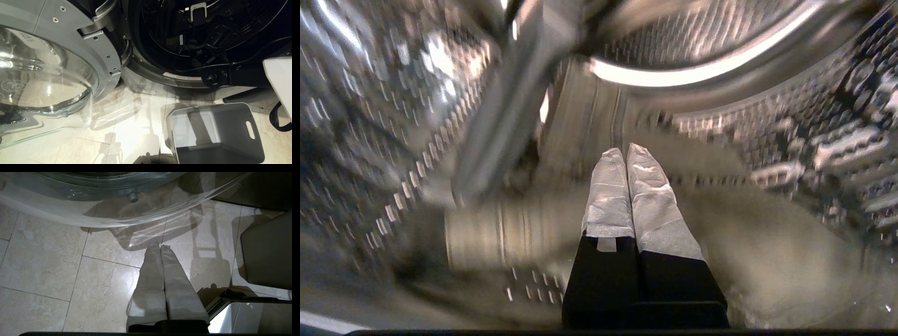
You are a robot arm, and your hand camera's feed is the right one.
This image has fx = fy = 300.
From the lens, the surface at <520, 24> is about 42.1 cm away.
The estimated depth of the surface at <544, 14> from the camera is 42.6 cm.
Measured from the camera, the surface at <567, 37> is 45.0 cm away.
